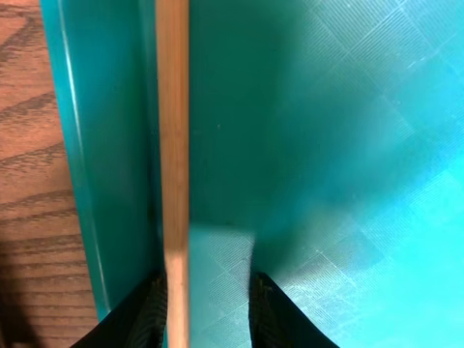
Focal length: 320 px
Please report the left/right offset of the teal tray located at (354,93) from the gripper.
right by 3.5 centimeters
